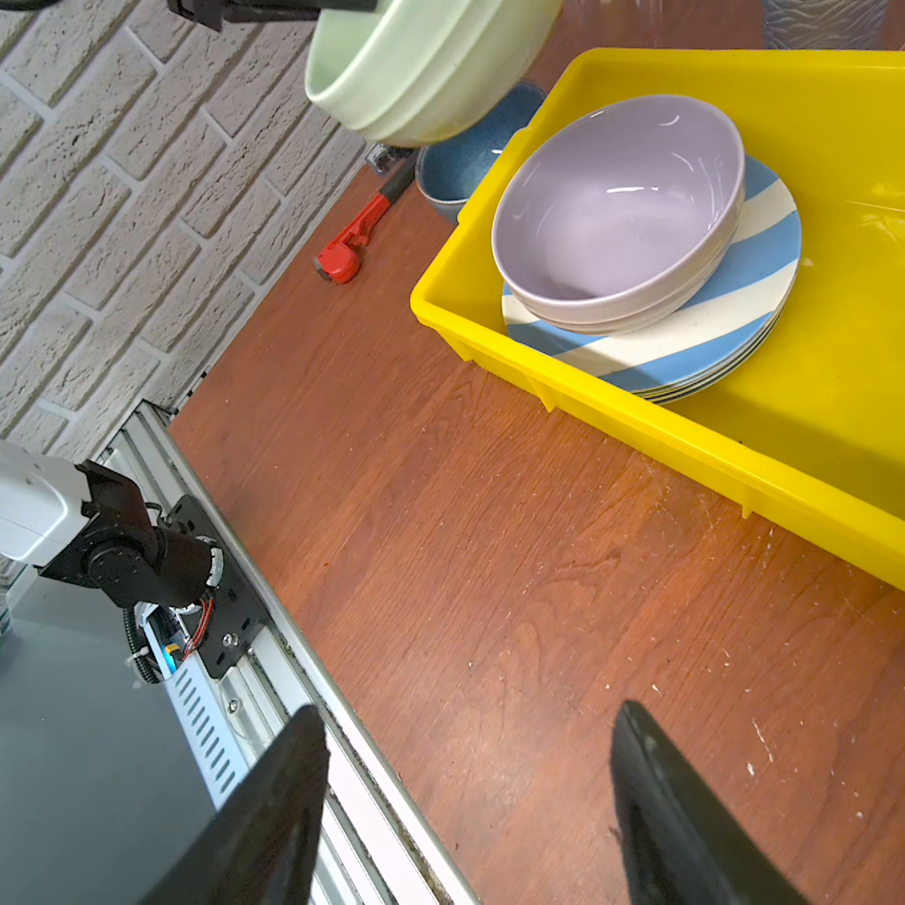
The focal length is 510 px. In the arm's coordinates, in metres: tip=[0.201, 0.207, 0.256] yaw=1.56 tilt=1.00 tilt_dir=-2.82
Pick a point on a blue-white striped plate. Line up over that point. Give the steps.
Blue-white striped plate: at (670, 360)
Where the gripper would land: (656, 710)
Offset right in the image: about 0.044 m
Offset up in the image: about 0.190 m
Image right, in the arm's axes = (cos(yaw), sin(yaw)) = (cos(1.56), sin(1.56)) = (0.011, 1.000)
Image up, in the arm's axes = (-sin(yaw), cos(yaw)) = (-1.000, 0.011)
Move = offset right * image right + offset up * image up = 0.044 * (0.011, 1.000) + 0.190 * (-1.000, 0.011) = (-0.190, 0.046) m
Goal = tip + move = (0.201, 0.207) + (-0.190, 0.046) = (0.011, 0.253) m
Length of the move = sqrt((-0.190)^2 + 0.046^2) = 0.195 m
Lined up before moving (within 0.02 m)? 0.195 >= 0.02, so no
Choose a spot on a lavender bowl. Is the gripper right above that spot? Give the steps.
Lavender bowl: at (614, 228)
Where the gripper would land: (656, 710)
Offset right in the image: about 0.025 m, after correcting for the viewing angle (in raw pixels, the point is left of the landing spot)
Offset up in the image: about 0.295 m
Image right, in the arm's axes = (cos(yaw), sin(yaw)) = (cos(1.56), sin(1.56)) = (0.011, 1.000)
Image up, in the arm's axes = (-sin(yaw), cos(yaw)) = (-1.000, 0.011)
Move = offset right * image right + offset up * image up = 0.025 * (0.011, 1.000) + 0.295 * (-1.000, 0.011) = (-0.295, 0.028) m
Goal = tip + move = (0.201, 0.207) + (-0.295, 0.028) = (-0.094, 0.235) m
Length of the move = sqrt((-0.295)^2 + 0.028^2) = 0.296 m
Lined up (within 0.02 m)? 0.296 >= 0.02, so no
